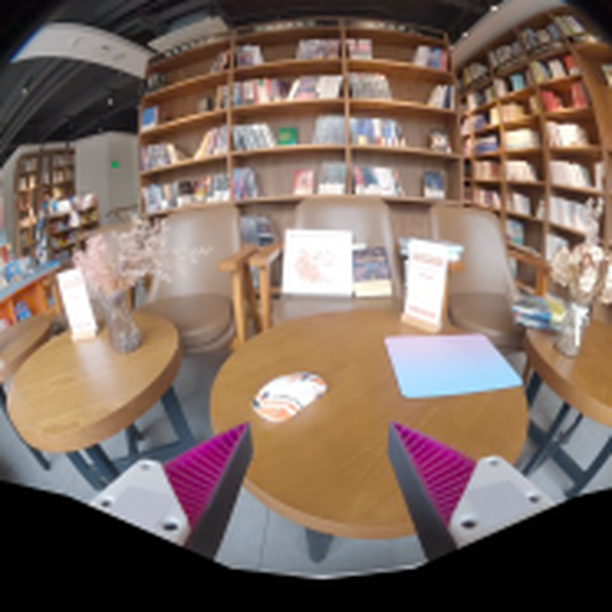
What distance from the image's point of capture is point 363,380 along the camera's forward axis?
0.502 metres

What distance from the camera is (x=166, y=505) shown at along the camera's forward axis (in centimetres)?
6.9

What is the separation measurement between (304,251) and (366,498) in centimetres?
103.0

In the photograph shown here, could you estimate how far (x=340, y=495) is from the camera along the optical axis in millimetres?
287

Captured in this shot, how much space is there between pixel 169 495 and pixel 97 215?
20.108 ft

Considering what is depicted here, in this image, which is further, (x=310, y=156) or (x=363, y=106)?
(x=310, y=156)

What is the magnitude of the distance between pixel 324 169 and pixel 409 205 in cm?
80.0

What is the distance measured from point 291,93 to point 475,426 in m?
2.160

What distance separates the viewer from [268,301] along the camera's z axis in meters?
1.096

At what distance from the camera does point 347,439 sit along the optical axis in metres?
0.375

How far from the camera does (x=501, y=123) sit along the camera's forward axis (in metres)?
2.096

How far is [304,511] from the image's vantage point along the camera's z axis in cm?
26.8

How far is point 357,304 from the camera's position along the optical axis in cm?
107.3

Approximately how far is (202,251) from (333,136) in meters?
1.269

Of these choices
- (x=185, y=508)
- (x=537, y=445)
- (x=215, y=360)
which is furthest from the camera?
(x=215, y=360)

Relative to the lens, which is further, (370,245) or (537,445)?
(370,245)

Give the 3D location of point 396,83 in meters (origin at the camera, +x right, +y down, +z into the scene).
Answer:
(0.707, -1.856, 1.747)

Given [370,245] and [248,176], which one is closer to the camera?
[370,245]

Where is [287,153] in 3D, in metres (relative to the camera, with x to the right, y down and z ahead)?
(-0.153, -1.179, 1.996)

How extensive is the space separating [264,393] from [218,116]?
2.170 m

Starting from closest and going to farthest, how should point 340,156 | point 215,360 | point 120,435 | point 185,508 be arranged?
point 185,508, point 120,435, point 215,360, point 340,156

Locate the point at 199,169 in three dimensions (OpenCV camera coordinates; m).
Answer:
(-0.910, -1.151, 2.111)

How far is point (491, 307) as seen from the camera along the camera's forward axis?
1.001 m
